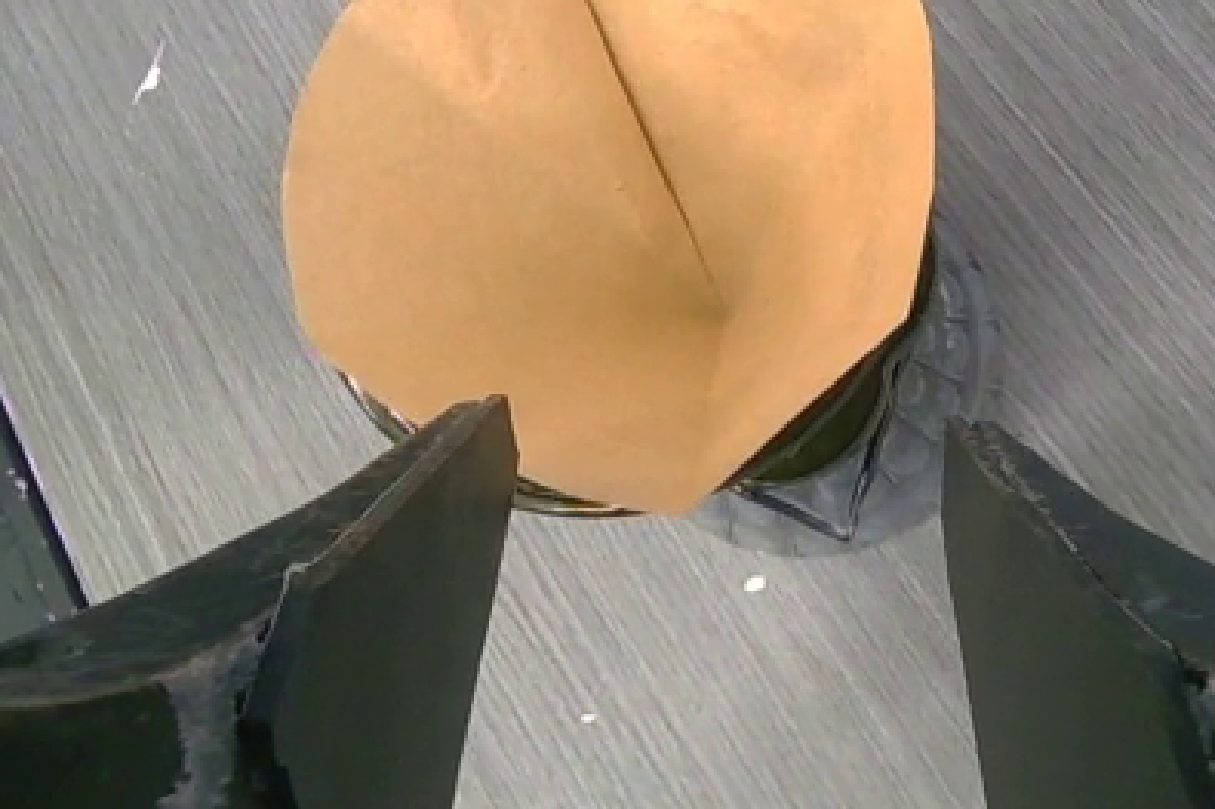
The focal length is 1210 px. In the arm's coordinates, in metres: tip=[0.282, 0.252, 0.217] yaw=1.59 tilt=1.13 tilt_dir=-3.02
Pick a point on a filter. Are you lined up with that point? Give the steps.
Filter: at (616, 146)
Spot straight below the gripper: (749, 459)
Gap right in the image ≈ -0.024 m
Gap up in the image ≈ 0.051 m
Image right, in the arm's axes = (cos(yaw), sin(yaw)) = (cos(1.59), sin(1.59)) = (-0.019, 1.000)
Image up, in the arm's axes = (-sin(yaw), cos(yaw)) = (-1.000, -0.019)
Move = gap right * image right + gap up * image up = -0.024 * (-0.019, 1.000) + 0.051 * (-1.000, -0.019) = (-0.051, -0.025) m
Target = tip + move = (0.282, 0.252) + (-0.051, -0.025) = (0.231, 0.227) m
Distance to move = sqrt((-0.051)^2 + (-0.025)^2) = 0.057 m
Lined up (within 0.02 m)? 0.057 >= 0.02, so no
